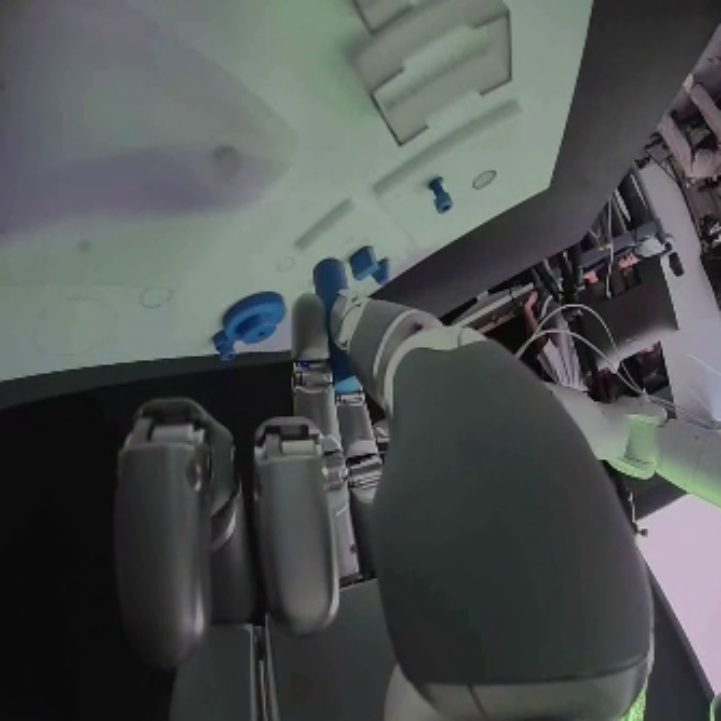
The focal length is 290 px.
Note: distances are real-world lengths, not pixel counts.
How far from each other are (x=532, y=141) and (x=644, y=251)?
1490 mm

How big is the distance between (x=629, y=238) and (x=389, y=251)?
1.43 meters

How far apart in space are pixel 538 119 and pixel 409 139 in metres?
0.12

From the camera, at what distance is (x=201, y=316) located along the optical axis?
236mm

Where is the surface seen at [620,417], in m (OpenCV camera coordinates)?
(0.391, 0.060, 0.321)

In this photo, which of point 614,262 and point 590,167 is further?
point 614,262

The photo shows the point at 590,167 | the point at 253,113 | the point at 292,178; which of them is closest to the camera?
the point at 253,113

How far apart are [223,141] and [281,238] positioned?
0.09 meters

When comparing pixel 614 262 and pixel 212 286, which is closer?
pixel 212 286

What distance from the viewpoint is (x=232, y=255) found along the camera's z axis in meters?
0.19

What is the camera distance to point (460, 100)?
4.81 inches

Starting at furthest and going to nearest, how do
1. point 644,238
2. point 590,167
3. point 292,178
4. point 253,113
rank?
point 644,238
point 590,167
point 292,178
point 253,113

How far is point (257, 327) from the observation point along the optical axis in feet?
0.87

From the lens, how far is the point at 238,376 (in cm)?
41.4

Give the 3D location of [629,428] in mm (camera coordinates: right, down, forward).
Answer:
(410, 73, 316)

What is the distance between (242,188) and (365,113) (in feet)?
0.23

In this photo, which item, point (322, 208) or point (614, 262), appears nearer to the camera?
point (322, 208)

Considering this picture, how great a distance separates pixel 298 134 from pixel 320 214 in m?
0.07

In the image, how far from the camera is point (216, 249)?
0.18 m

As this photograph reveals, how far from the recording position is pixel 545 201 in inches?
12.22

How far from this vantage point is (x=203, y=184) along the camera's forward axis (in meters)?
0.13

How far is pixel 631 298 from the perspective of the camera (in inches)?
40.07

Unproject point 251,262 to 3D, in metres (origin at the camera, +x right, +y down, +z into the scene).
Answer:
(-0.082, -0.059, 0.210)
